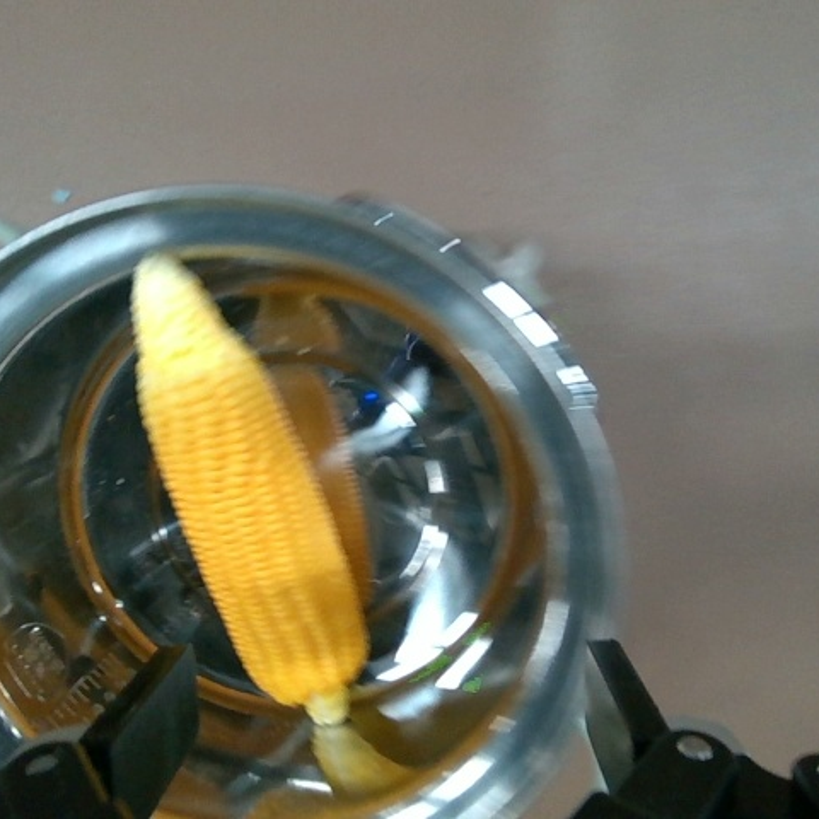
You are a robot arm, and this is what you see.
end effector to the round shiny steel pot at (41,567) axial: 9 centimeters.
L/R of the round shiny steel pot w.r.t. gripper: Left.
